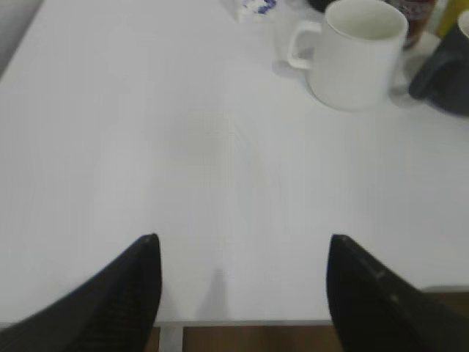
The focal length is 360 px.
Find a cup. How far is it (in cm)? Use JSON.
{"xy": [350, 66], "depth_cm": 36.6}
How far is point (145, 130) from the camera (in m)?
0.384
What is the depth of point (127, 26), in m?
0.502
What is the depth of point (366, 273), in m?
0.090
